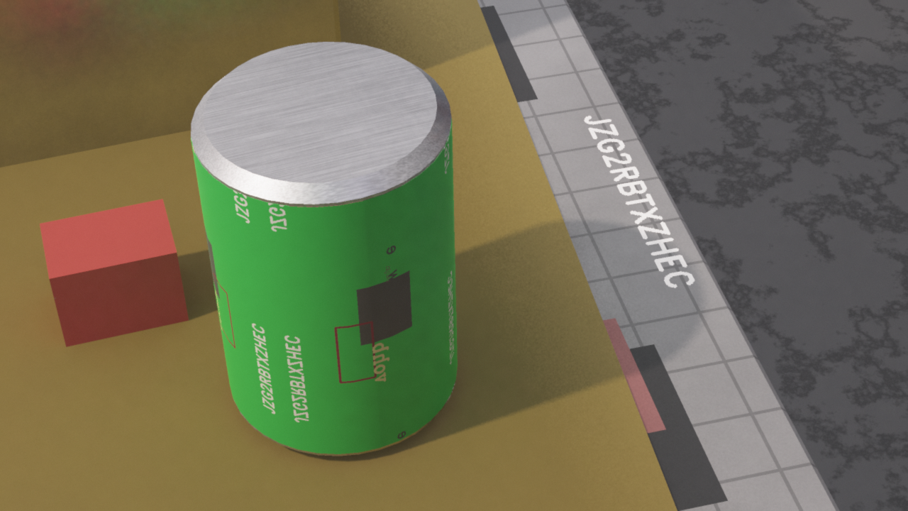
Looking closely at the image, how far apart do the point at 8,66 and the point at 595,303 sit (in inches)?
9.03

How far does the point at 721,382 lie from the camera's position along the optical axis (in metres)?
0.53

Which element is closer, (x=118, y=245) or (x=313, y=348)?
(x=313, y=348)

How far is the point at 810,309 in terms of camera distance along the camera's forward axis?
56.71 inches

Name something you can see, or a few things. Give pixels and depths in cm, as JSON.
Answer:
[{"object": "can", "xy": [331, 243], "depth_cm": 44.6}]

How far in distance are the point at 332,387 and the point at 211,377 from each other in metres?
0.07

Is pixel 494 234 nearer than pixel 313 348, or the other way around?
pixel 313 348

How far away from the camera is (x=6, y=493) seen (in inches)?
19.71

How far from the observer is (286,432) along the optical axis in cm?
50.2

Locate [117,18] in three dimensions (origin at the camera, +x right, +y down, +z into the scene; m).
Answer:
(-0.122, -0.086, 0.593)

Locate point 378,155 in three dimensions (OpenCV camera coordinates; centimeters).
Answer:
(-2.1, -2.7, 44.5)

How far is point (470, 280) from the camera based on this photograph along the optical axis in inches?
22.37

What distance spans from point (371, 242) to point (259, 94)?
5.6 cm

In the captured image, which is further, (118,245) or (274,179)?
(118,245)

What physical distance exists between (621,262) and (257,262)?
165mm

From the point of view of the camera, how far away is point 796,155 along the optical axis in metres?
1.60

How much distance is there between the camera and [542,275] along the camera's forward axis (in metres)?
0.57

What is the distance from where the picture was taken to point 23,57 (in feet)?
1.94
